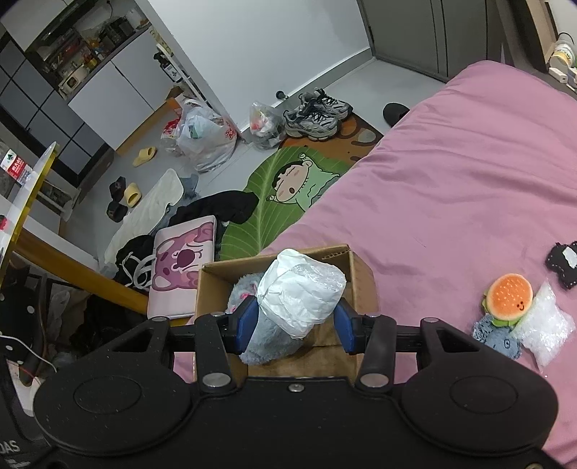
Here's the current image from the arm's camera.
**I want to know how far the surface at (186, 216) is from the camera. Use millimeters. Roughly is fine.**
Approximately 1008 mm.

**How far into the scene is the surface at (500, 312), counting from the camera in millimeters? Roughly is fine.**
Approximately 194 mm.

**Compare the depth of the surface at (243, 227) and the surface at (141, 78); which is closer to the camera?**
The surface at (243, 227).

